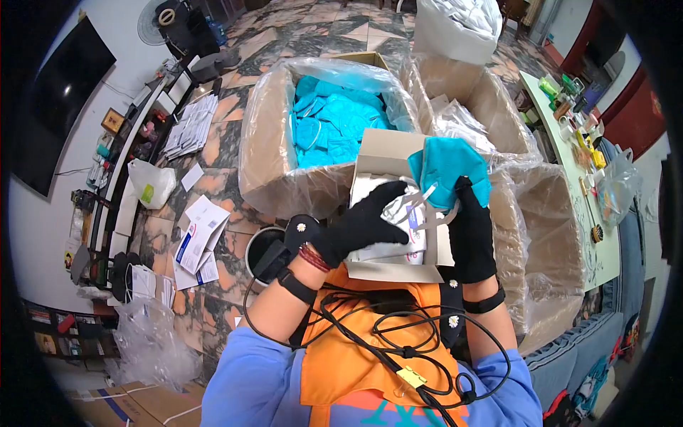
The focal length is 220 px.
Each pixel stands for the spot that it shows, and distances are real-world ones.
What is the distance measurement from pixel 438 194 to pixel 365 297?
1.017ft

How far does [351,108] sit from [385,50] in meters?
1.21

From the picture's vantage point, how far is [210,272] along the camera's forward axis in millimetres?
1023

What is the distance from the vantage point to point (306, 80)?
0.80 meters

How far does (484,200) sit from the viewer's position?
0.28 m

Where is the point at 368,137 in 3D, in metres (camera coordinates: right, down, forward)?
(0.063, -0.176, 0.515)

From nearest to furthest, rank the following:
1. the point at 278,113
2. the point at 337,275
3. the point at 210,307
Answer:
the point at 337,275
the point at 278,113
the point at 210,307

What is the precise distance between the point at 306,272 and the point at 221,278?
37.97 inches

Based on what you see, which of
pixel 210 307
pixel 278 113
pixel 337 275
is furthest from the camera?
pixel 210 307

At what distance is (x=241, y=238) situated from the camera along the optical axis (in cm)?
109.4

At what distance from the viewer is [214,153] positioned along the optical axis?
125.9 cm

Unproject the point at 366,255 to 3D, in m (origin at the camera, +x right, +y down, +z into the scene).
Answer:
(0.055, 0.105, 0.491)

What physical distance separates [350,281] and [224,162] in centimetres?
117.6

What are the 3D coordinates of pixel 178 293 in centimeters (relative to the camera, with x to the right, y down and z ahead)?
(-99.9, 51.4, 97.6)

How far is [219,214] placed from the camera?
3.554 ft

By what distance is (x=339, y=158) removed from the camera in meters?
0.71

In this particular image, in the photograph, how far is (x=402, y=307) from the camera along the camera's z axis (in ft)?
1.51

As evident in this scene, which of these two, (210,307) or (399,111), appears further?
(210,307)

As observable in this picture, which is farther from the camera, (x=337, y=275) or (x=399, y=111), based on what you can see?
(x=399, y=111)

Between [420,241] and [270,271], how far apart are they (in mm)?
348

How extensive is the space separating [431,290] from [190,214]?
1212mm

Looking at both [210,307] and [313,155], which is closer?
[313,155]

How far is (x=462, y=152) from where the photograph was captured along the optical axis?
273 millimetres
